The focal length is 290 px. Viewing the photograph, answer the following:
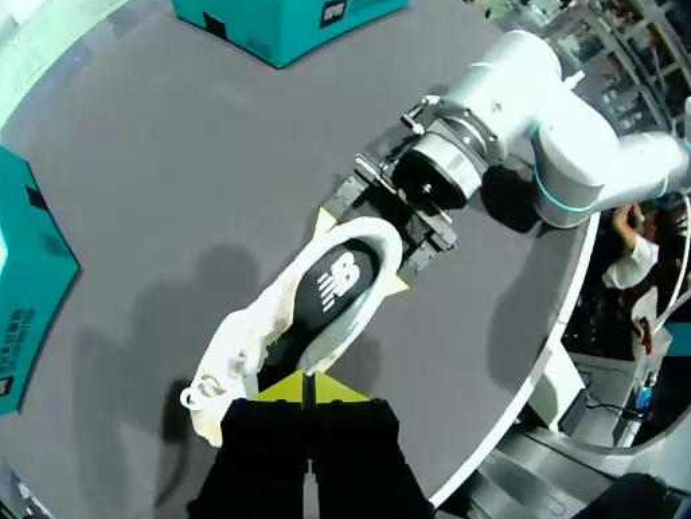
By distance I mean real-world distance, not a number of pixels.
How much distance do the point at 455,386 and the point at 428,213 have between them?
0.788 feet

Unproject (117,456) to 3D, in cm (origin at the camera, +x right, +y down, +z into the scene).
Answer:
(-32.5, 28.7, 23.4)

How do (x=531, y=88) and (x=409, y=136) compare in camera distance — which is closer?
(x=531, y=88)

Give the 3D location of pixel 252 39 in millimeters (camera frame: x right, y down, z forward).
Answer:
(-128, -325, 308)

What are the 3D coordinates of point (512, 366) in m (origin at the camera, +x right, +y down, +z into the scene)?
(0.265, 0.162, 0.367)

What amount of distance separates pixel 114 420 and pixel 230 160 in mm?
391

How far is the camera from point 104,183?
0.278 meters

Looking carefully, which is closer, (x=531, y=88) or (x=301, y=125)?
(x=531, y=88)

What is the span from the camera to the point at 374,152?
0.357 meters

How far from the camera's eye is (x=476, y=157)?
0.219 metres

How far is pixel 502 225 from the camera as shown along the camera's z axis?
0.387 meters

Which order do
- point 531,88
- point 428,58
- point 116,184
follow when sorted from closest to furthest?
1. point 531,88
2. point 116,184
3. point 428,58

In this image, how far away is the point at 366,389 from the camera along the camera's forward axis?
1.043ft

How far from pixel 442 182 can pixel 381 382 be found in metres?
0.241

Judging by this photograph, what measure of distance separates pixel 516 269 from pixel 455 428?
0.254 metres

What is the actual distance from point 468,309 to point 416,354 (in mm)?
96

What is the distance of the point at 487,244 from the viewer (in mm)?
376

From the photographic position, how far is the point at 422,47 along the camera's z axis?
407mm

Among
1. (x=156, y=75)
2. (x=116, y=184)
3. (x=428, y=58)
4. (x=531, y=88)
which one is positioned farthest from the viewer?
(x=428, y=58)

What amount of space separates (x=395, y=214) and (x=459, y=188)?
0.146 m

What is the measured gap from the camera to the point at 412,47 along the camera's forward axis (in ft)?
1.317

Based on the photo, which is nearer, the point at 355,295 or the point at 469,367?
the point at 355,295

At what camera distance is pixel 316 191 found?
1.099 feet
